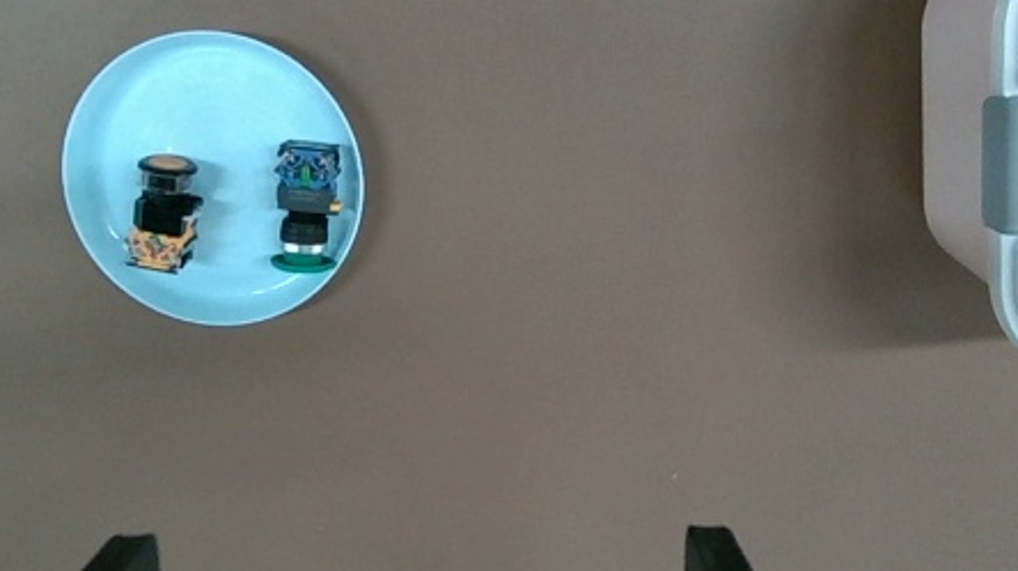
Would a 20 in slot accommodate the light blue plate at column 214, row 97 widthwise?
Yes.
